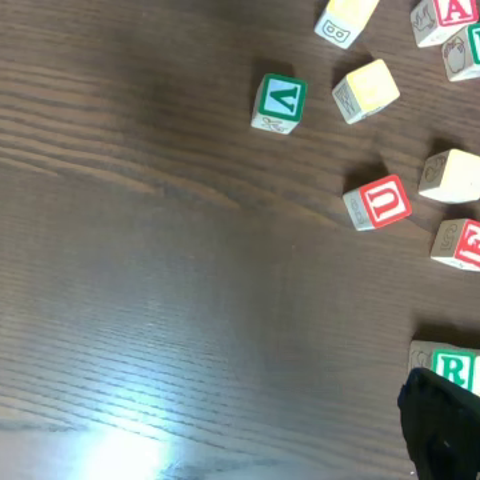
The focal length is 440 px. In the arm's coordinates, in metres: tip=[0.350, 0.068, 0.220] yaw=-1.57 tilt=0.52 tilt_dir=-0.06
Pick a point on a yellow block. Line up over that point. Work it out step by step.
Yellow block: at (370, 79)
Where the gripper would land: (175, 305)
Offset right in the picture ≈ 0.133 m
Offset up in the picture ≈ 0.160 m
Picture right, in the arm's axes = (cos(yaw), sin(yaw)) = (cos(-1.57), sin(-1.57)) = (0.001, -1.000)
Picture up, in the arm's axes = (-sin(yaw), cos(yaw)) = (1.000, 0.001)
Move = offset right × picture right + offset up × picture up = 0.133 × (0.001, -1.000) + 0.160 × (1.000, 0.001) = (0.160, -0.133) m
Goal = tip + move = (0.350, 0.068) + (0.160, -0.133) = (0.510, -0.065) m
Length of the move = √(0.160² + (-0.133)²) = 0.208 m
Lined up already (within 0.02 m)? 0.208 ≥ 0.02, so no
